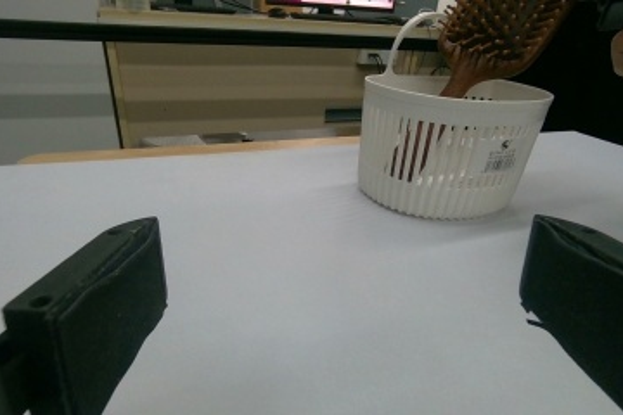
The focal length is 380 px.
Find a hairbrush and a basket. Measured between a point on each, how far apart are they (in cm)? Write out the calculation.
Hairbrush: at (499, 31), depth ~ 29.3 cm
Basket: at (445, 146), depth ~ 28.2 cm
Offset in the image plane ~ 10.3 cm
Depth offset = 29.3 - 28.2 = 1.1 cm
Distance = sqrt(offset in the image plane**2 + depth offset**2) = sqrt(10.3**2 + 1.1**2) = 10.4 cm
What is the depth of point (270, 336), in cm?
19.4
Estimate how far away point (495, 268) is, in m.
0.259
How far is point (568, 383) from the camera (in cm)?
17.8
